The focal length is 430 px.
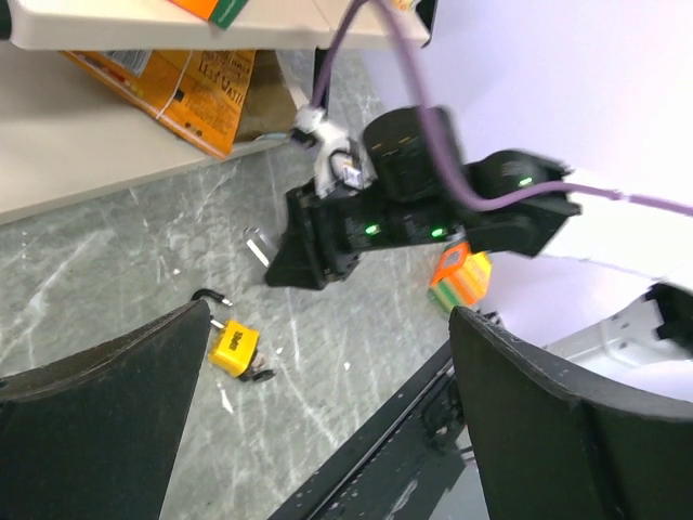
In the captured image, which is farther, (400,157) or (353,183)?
(353,183)

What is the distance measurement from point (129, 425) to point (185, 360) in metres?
0.03

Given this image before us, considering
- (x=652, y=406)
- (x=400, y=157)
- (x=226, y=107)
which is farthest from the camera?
(x=226, y=107)

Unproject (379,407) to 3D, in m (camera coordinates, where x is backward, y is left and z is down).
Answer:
(-0.564, -0.046, 0.193)

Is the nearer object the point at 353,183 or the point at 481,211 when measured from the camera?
the point at 481,211

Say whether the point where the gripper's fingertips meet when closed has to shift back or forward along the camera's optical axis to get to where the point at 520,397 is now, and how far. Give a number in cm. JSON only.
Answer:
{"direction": "back", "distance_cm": 6.2}

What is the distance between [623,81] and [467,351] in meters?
0.77

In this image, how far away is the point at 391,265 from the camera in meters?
0.70

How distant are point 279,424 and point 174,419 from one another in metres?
0.35

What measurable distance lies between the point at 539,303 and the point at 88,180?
2.647ft

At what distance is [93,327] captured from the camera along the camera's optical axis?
35.4cm

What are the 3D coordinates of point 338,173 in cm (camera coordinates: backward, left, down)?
(-38.2, 0.6, -8.0)

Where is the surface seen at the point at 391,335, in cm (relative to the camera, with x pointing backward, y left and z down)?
(-63.5, -6.9, 10.8)

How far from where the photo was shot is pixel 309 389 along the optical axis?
1.613ft

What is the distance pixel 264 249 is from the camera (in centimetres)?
51.9

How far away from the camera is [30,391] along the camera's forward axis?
0.07 metres

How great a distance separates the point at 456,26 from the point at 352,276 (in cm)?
55.0

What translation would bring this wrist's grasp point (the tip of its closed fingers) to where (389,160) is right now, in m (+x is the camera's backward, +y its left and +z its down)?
(-0.166, -0.039, -0.093)

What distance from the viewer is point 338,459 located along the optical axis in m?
0.49

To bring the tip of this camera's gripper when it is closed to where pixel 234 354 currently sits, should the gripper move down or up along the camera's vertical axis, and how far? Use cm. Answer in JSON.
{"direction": "down", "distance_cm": 7.1}

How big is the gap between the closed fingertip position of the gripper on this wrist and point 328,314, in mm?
410

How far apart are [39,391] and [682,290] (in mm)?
520

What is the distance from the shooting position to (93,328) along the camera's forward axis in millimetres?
354

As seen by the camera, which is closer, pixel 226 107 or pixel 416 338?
pixel 226 107

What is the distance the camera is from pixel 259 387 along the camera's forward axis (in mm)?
446

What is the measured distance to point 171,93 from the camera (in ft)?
1.38

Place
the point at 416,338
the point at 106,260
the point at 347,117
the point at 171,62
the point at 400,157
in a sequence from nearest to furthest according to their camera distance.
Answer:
the point at 400,157, the point at 106,260, the point at 171,62, the point at 416,338, the point at 347,117
